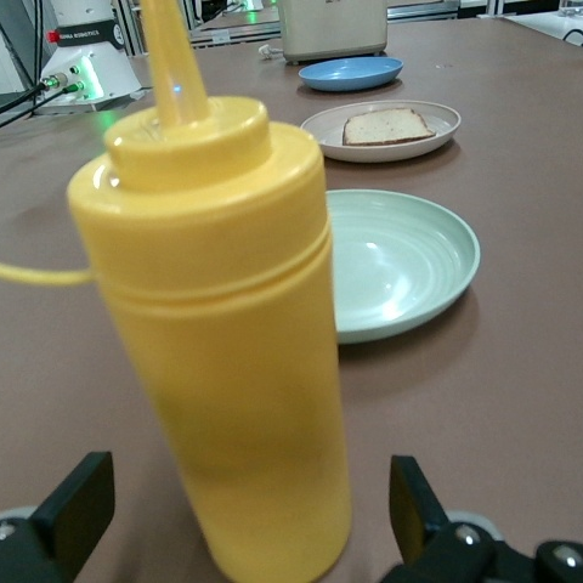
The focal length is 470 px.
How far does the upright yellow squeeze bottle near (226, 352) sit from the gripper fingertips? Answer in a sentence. Distance from the claw tips to the upright yellow squeeze bottle near (226, 352) is estimated at 73 mm.
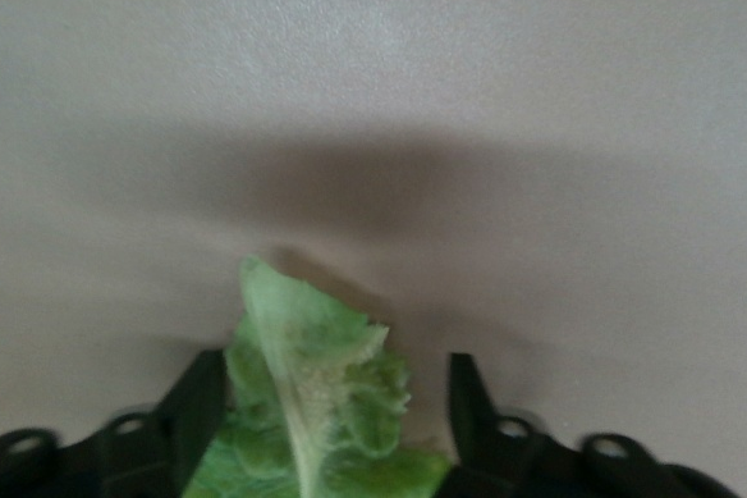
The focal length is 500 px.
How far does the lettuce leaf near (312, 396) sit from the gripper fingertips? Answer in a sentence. Distance from the claw tips to the lettuce leaf near (312, 396) is estimated at 15 mm.
